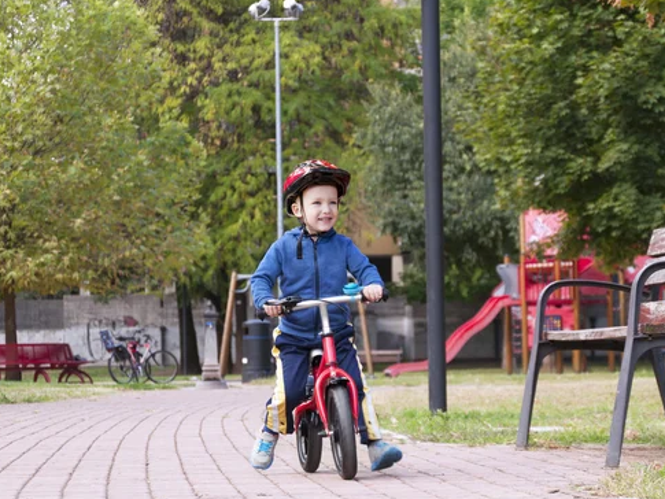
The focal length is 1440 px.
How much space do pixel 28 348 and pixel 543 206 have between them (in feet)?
34.0

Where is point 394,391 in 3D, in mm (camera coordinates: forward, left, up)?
(21604, -926, -2131)

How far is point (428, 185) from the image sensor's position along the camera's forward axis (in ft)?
35.3

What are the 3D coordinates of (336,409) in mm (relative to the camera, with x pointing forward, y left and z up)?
(6927, -20, -769)

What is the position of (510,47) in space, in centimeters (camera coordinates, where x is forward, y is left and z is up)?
(2566, -318, 361)

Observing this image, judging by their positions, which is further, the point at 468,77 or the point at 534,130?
the point at 468,77

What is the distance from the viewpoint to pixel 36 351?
28.1 m

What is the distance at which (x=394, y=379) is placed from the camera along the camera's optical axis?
30661 mm

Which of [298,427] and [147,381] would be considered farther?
[147,381]

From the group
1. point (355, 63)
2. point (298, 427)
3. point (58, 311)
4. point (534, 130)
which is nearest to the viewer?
point (298, 427)

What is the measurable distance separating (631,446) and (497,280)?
116ft

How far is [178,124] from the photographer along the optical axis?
32.9 metres

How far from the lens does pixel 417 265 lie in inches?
1632

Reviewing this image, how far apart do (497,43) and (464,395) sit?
1028 centimetres

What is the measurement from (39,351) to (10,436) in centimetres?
1794

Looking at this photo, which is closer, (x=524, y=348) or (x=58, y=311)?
(x=524, y=348)

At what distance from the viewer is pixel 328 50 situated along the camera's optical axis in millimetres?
37878

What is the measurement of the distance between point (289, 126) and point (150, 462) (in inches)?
1195

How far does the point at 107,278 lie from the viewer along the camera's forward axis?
29.4m

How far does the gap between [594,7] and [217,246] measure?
14271mm

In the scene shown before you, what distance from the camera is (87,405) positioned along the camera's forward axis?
667 inches

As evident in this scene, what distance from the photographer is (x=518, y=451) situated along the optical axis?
8467 millimetres

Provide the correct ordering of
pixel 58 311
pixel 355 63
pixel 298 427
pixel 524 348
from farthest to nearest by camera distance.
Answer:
pixel 58 311 → pixel 355 63 → pixel 524 348 → pixel 298 427
